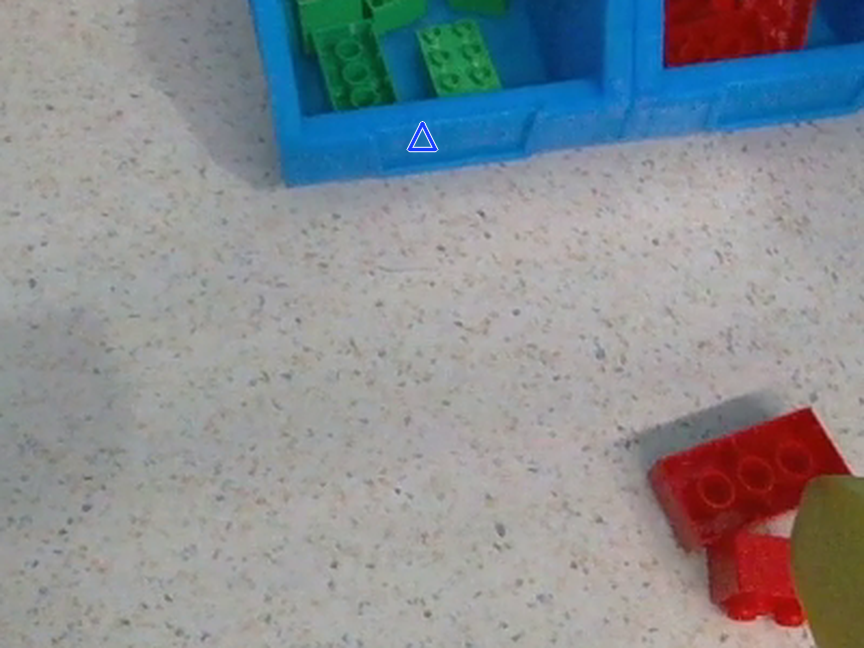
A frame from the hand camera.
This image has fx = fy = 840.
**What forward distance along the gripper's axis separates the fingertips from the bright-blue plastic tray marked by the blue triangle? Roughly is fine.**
272 mm

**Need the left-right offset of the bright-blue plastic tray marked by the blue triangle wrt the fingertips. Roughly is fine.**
21 mm right

